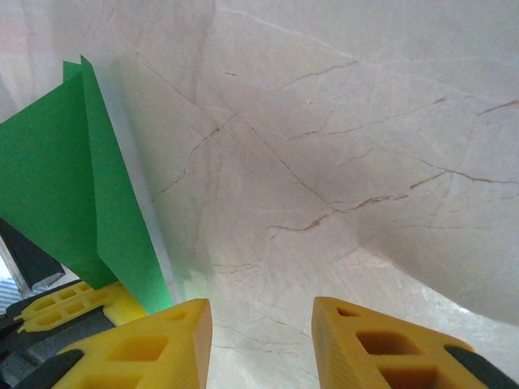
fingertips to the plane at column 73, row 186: 0.13 m.
